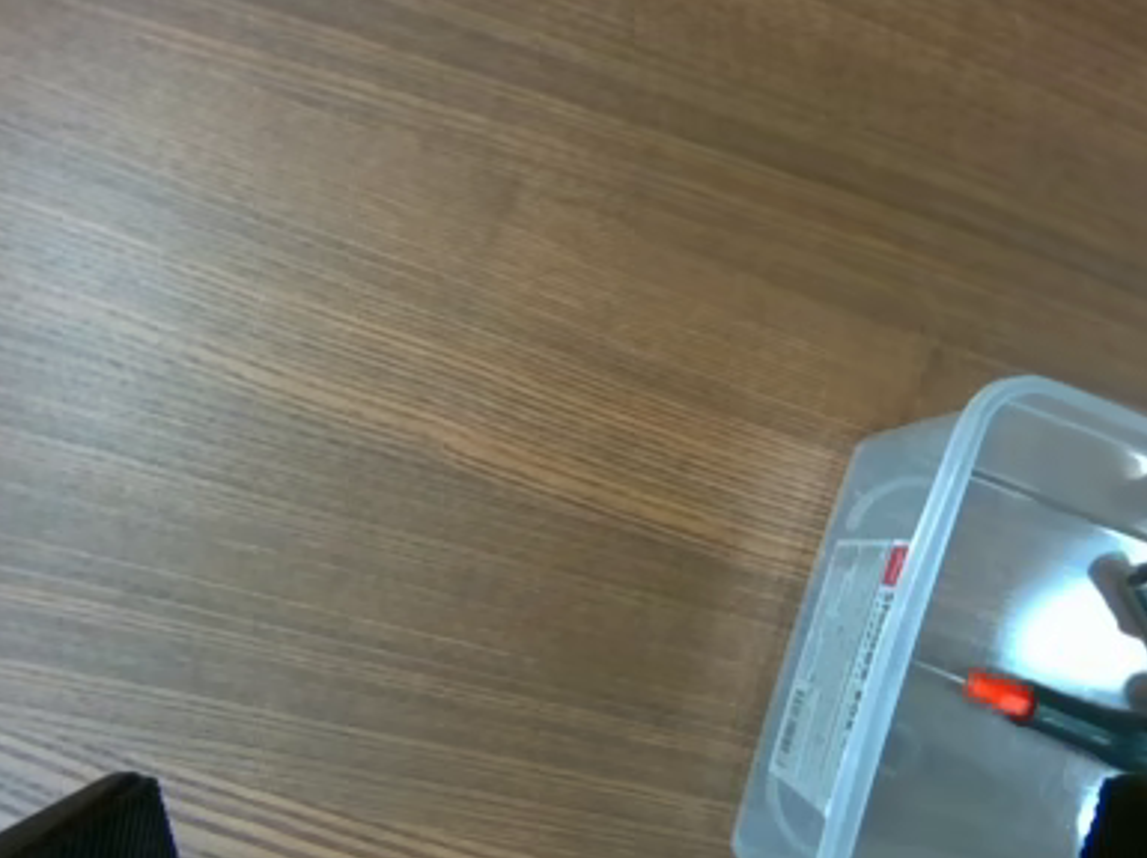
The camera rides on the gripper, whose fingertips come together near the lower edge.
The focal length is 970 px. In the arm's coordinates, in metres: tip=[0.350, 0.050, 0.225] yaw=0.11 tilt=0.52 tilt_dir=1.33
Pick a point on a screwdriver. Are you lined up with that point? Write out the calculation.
Screwdriver: at (1115, 734)
Going straight down, the gripper lands at: (496, 600)
Offset right in the image ≈ 0.238 m
Offset up in the image ≈ -0.052 m
Image right, in the arm's axes = (cos(yaw), sin(yaw)) = (cos(0.11), sin(0.11)) = (0.994, 0.110)
Image up, in the arm's axes = (-sin(yaw), cos(yaw)) = (-0.110, 0.994)
Move = offset right × image right + offset up × image up = 0.238 × (0.994, 0.110) + (-0.052) × (-0.110, 0.994) = (0.242, -0.026) m
New position = tip + move = (0.350, 0.050) + (0.242, -0.026) = (0.592, 0.024) m
Length of the move = √(0.242² + (-0.026)²) = 0.243 m
Lined up (within 0.02 m)? 0.243 ≥ 0.02, so no
